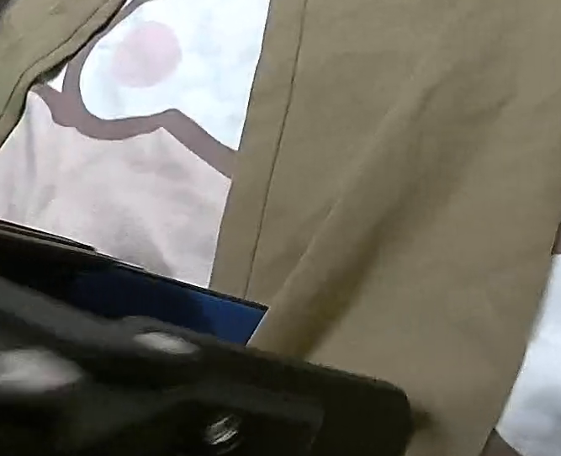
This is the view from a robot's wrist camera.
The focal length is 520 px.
Q: Order the point at 74,71 and the point at 415,331 by distance to the camera: which is closest?
A: the point at 415,331
Q: I'd like the distance from the camera to the point at 545,363. No need to be exact. Don't use digits.
A: one hundred thirty-one millimetres
Q: Which sits closer to the camera, the point at 373,346 or the point at 227,115, in this frame?
A: the point at 373,346
